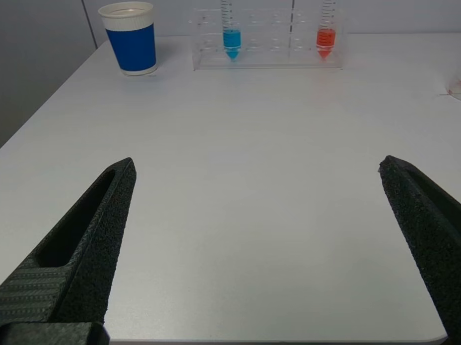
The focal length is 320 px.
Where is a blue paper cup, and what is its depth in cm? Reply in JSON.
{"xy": [128, 16], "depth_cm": 44.6}
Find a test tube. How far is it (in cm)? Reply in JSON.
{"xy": [231, 35], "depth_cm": 49.8}
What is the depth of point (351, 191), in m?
0.302
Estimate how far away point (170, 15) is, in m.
0.629
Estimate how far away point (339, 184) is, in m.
0.310
